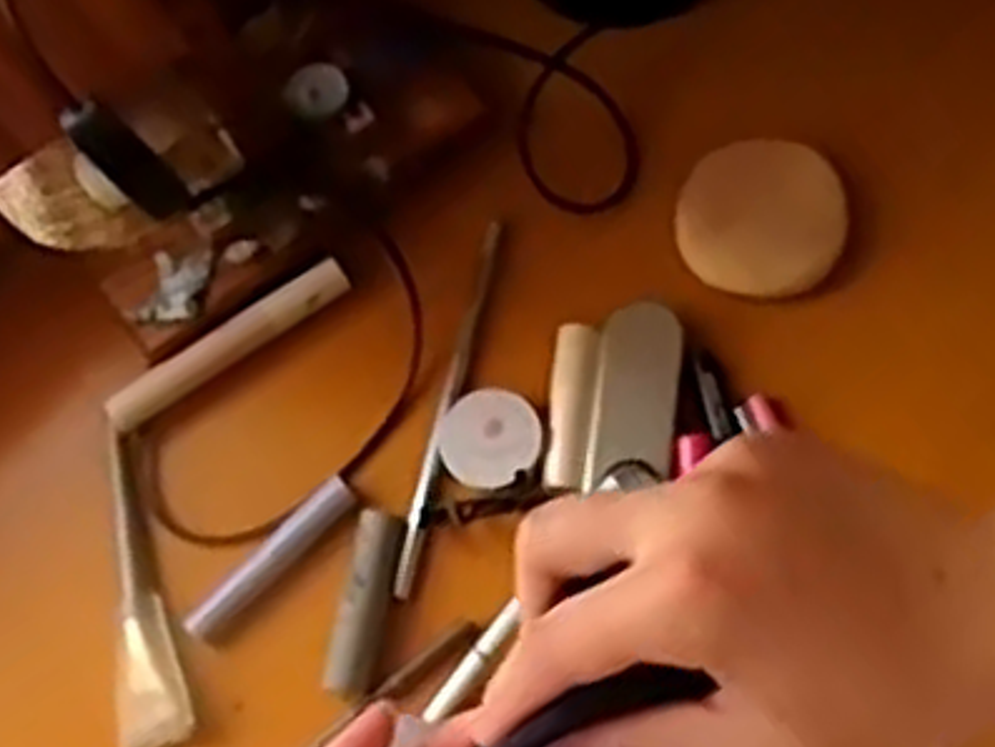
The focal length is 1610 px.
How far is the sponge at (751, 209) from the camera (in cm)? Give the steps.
Edge pixels: (673, 219), (850, 219)
Real span across the line of sight ≈ 8.0 cm
Span in pixels = 850 − 673 = 177 px
Depth = focal length × real span / span in pixels = 1610 × 8.0 / 177 = 72.8 cm
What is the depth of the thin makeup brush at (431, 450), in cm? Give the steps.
Edge pixels: (499, 219), (397, 600)
Real span across the line of sight ≈ 17.0 cm
Span in pixels = √((499 − 397)² + (600 − 219)²) = 394 px
Depth = focal length × real span / span in pixels = 1610 × 17.0 / 394 = 69.5 cm
